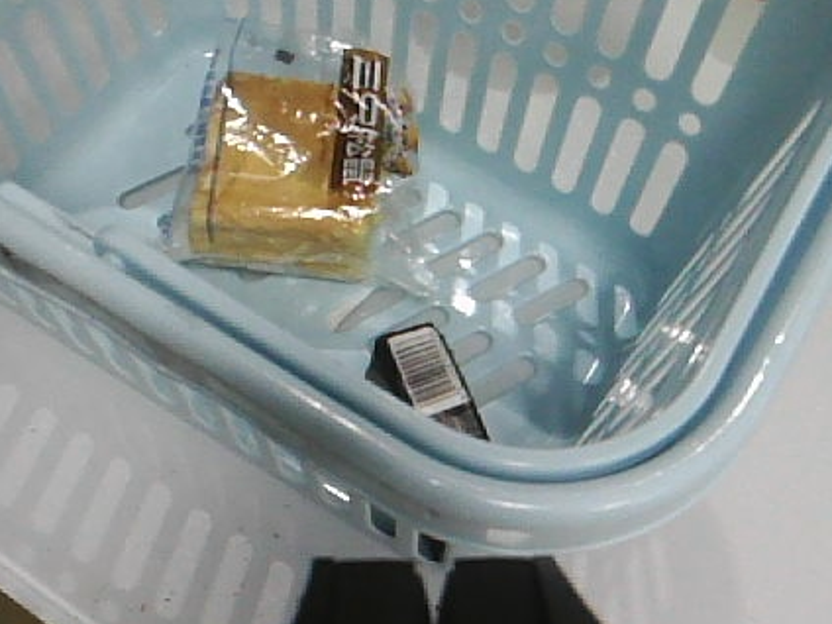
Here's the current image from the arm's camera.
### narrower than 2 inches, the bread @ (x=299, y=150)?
no

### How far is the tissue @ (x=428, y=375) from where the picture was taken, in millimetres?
341 millimetres or so.

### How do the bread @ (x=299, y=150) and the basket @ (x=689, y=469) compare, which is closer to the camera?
The basket is closer to the camera.

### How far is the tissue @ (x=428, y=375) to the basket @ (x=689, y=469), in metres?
About 0.155 metres.

